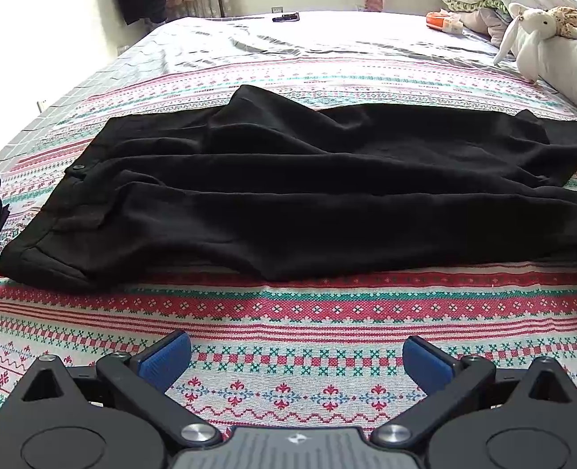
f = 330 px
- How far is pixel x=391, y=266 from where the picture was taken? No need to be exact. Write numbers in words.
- twenty-five centimetres
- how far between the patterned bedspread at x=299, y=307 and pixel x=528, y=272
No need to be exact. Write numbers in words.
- twenty centimetres
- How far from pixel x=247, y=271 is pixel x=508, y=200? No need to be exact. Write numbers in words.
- twenty-two centimetres
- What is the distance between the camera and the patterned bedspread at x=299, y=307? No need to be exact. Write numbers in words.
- twenty-three centimetres
